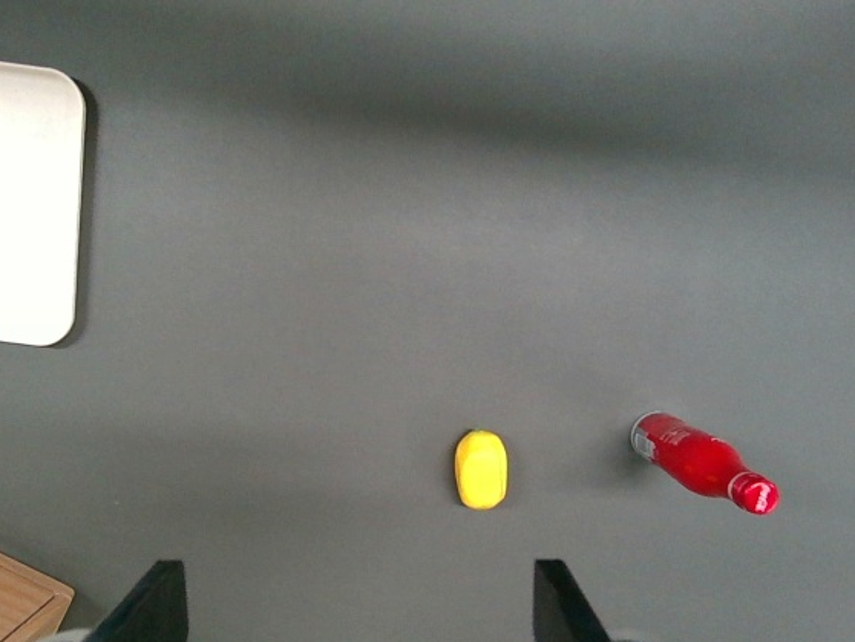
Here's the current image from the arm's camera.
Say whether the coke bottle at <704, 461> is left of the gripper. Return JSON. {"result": false}
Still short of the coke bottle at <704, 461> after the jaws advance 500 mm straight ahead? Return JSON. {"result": false}
